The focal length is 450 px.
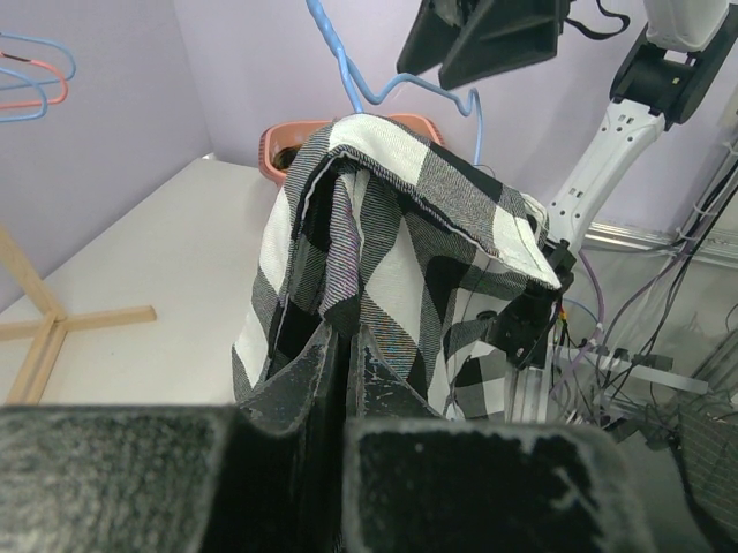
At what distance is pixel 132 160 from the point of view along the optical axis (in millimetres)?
890

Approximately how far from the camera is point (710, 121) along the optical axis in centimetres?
69.4

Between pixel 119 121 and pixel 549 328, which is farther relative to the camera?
pixel 119 121

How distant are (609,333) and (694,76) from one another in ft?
2.100

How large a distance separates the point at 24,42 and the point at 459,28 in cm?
67.8

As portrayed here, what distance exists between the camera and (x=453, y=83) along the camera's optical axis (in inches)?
11.54

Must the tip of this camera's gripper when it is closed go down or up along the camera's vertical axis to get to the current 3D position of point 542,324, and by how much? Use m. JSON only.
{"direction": "down", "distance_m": 0.045}

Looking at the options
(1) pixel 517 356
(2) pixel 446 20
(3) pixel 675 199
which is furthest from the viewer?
(3) pixel 675 199

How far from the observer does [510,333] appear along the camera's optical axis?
647 millimetres

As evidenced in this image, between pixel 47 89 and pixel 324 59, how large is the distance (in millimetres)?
458

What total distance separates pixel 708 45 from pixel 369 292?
22.43 inches

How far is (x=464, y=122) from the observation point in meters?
0.824

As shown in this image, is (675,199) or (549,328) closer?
(549,328)

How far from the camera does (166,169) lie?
0.982 metres

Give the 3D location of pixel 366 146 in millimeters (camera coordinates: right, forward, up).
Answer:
(-1, 154, 45)

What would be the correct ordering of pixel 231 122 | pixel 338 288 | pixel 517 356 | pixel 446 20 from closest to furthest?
pixel 338 288 → pixel 446 20 → pixel 517 356 → pixel 231 122

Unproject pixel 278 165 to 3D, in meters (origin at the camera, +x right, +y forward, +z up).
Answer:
(-0.153, 0.773, 0.196)

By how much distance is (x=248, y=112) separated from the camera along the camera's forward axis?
0.978m

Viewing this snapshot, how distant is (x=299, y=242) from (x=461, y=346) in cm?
8.1

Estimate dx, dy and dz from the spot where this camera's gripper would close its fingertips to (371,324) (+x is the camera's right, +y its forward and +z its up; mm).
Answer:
(0, 18, 2)

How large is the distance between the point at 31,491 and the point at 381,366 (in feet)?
0.259

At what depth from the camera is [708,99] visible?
676 mm

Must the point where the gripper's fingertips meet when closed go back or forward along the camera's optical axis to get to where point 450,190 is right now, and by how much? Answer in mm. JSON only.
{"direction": "forward", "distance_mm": 23}

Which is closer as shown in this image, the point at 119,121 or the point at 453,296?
the point at 453,296

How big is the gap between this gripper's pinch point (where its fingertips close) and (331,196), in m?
0.050

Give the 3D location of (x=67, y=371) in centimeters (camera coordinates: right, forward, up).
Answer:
(-42.4, 63.0, -13.0)

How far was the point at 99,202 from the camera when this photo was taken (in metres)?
0.846
